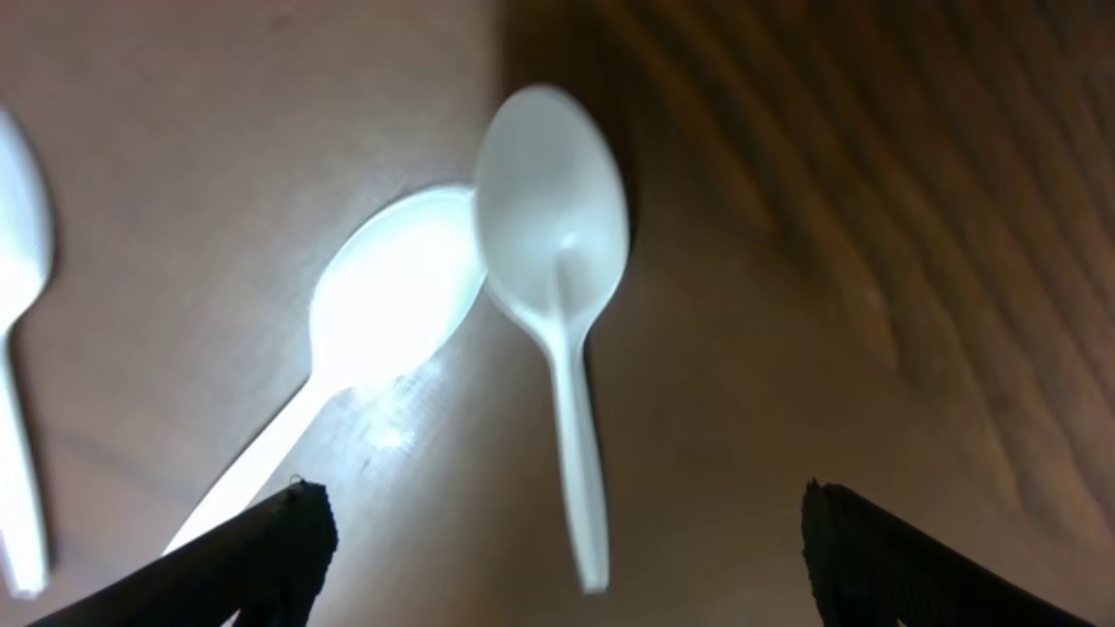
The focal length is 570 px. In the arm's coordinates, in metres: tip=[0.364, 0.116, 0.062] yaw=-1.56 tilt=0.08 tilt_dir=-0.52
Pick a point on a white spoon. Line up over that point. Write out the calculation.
White spoon: at (25, 215)
Where the gripper would land: (550, 344)
Gap right in the picture ~ -0.136 m
Gap up in the picture ~ 0.035 m
Picture right, in the arm's axes = (cos(yaw), sin(yaw)) = (cos(-1.56), sin(-1.56)) = (0.011, -1.000)
Picture up, in the arm's axes = (-sin(yaw), cos(yaw)) = (1.000, 0.011)
Move = gap right * picture right + gap up * picture up = -0.136 * (0.011, -1.000) + 0.035 * (1.000, 0.011) = (0.034, 0.136) m
Goal = tip + move = (0.364, 0.116) + (0.034, 0.136) = (0.398, 0.252) m
Distance to move = sqrt(0.034**2 + 0.136**2) = 0.140 m
Lined up already (within 0.02 m)? 0.140 >= 0.02, so no
